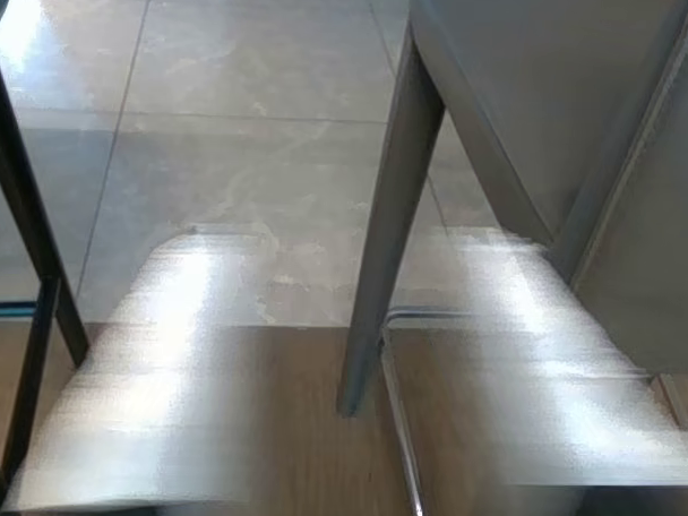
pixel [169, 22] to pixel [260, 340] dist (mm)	1077
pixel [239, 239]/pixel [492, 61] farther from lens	pixel [239, 239]
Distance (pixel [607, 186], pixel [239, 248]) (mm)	947
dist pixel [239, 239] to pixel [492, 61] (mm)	773
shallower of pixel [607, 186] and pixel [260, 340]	pixel [607, 186]
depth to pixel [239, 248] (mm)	1200
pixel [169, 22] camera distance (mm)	1808
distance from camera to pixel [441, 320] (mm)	1124
